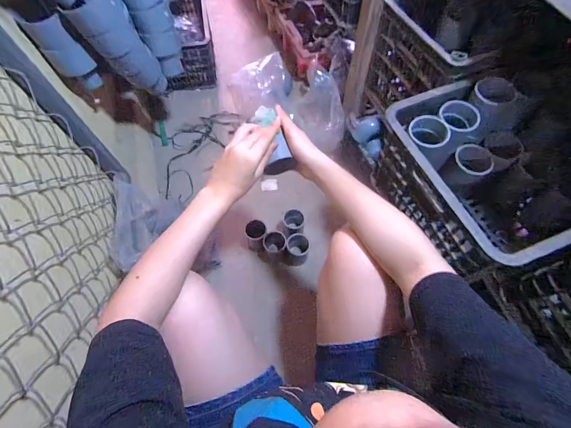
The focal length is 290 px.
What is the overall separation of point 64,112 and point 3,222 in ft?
0.982

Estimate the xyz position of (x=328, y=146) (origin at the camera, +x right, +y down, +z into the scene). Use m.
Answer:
(0.150, -0.238, 1.008)

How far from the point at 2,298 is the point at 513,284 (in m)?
0.798

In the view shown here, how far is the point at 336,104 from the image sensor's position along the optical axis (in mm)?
980

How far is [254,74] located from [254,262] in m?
0.688

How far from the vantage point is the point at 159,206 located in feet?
3.314

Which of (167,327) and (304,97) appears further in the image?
(304,97)

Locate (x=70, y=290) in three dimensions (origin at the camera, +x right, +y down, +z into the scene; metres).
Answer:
(-0.377, 0.135, 0.501)

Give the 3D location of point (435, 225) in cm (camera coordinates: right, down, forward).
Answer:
(26.3, 2.0, 50.1)

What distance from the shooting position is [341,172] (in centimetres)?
45.0

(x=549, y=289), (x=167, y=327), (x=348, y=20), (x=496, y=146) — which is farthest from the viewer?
(x=348, y=20)

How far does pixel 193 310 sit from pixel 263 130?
0.292 m

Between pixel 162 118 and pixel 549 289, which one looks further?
pixel 162 118

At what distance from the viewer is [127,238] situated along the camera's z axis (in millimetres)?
714

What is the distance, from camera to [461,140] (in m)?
0.553

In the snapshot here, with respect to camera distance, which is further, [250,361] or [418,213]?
[418,213]

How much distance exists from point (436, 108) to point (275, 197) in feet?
2.082

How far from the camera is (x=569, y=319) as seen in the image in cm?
43.4

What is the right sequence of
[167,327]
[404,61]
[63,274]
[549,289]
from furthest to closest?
[404,61], [63,274], [549,289], [167,327]

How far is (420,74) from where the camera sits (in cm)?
58.9

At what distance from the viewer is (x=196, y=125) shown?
1.156 m

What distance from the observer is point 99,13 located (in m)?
0.579

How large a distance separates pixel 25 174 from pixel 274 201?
691 mm
